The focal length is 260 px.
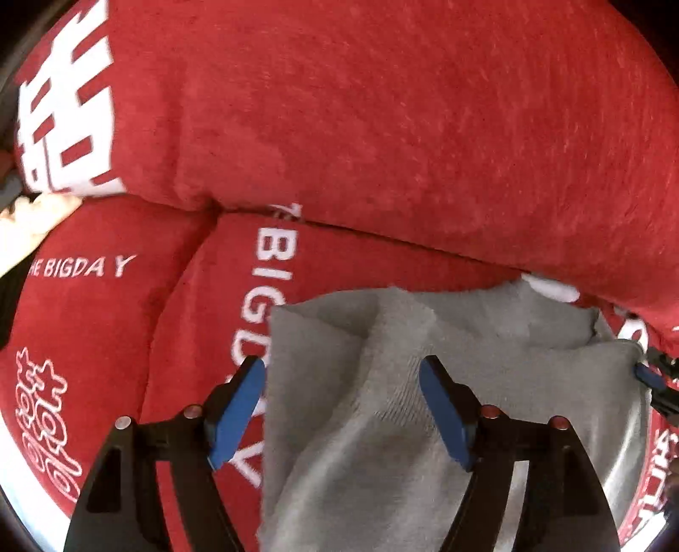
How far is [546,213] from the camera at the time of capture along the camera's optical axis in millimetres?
112

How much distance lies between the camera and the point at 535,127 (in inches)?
3.06

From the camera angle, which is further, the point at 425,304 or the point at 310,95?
the point at 425,304

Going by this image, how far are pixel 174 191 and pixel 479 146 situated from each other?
22.9cm

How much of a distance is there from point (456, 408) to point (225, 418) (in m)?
0.08

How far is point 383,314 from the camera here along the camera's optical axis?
0.529 ft

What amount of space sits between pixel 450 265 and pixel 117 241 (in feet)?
1.07

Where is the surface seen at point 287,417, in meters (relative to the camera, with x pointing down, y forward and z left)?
(0.077, 0.140, 0.031)

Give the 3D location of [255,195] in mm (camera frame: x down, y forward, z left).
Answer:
(-70, 183, 64)

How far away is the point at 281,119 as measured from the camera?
113 millimetres

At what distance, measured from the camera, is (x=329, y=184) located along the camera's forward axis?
5.89 inches

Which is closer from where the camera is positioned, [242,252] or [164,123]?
[164,123]

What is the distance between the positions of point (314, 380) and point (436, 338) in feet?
0.27

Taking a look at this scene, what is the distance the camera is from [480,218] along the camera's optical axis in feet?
0.45

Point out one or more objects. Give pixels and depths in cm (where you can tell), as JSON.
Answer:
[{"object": "red backrest cushion", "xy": [382, 127], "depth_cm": 10.6}, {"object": "small grey knitted garment", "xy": [424, 408]}, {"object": "red sofa seat cushion", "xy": [106, 340]}]

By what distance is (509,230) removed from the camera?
0.449 feet

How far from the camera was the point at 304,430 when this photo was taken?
137 millimetres
